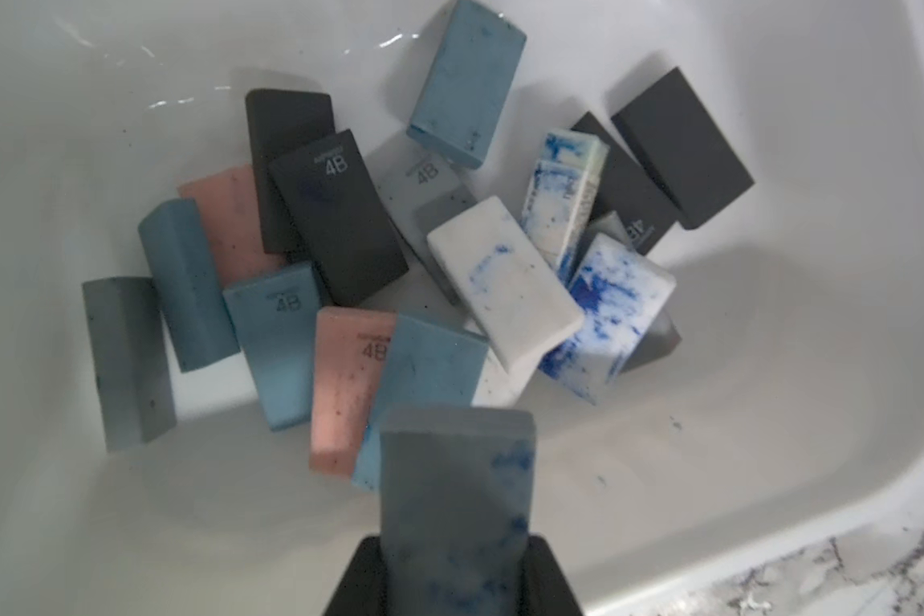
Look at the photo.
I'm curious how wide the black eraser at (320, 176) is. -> Approx. 24 millimetres
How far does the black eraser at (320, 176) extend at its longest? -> Approx. 43 millimetres
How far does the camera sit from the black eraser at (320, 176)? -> Approx. 149 millimetres
